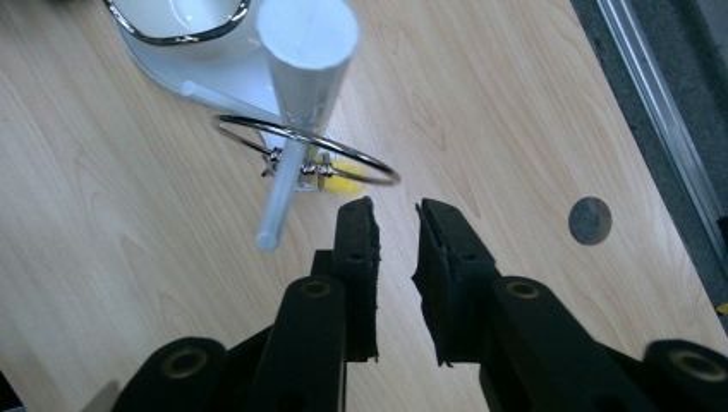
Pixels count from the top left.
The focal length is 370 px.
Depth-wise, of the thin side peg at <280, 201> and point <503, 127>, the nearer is the thin side peg at <280, 201>.
